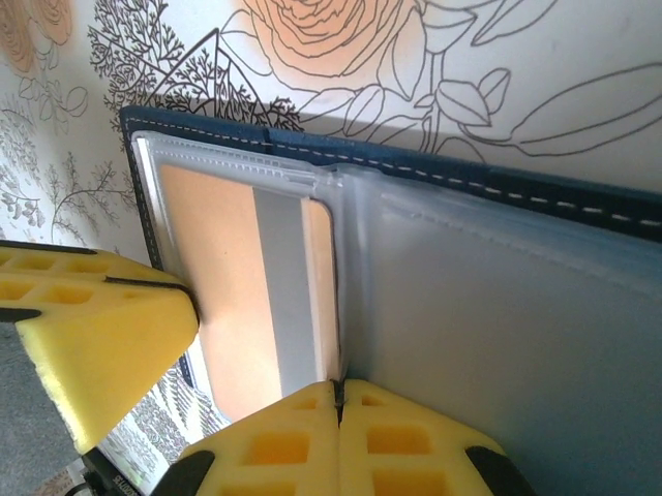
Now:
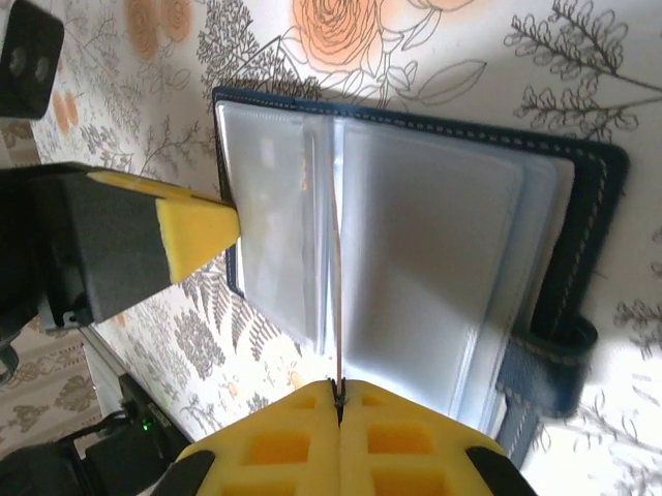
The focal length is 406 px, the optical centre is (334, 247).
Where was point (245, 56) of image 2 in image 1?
[164, 65]
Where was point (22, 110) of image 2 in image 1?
out of view
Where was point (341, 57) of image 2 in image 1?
[338, 62]
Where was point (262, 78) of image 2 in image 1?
[196, 100]
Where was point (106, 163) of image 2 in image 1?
[9, 208]
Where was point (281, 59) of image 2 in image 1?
[225, 69]
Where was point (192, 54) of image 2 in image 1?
[85, 63]
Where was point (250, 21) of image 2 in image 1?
[164, 5]
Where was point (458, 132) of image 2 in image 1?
[622, 219]
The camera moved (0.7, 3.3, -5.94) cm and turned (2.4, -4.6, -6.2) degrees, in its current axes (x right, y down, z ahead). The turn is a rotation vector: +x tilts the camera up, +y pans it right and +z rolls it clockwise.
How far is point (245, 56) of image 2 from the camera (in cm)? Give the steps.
In image 1: (164, 65)
Lens distortion: small
Corrected for the turn = (164, 65) rotated by (-2.4, 4.6, 6.2) degrees = (222, 75)
Shift in x = 222 - 245 = -23 px
Pixels from centre = 222 - 334 = -112 px
Depth = (focal length × move right - pixels from centre × move ahead) / shift = (406 × 0.7 - (-112) × (-5.94)) / (-23) = (284.2 - 665.28) / (-23) = -381.08 / (-23) = 16.6 cm
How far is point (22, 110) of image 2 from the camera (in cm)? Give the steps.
In image 1: out of view, so can't triangulate
Estimated depth ≈ 15.8 cm
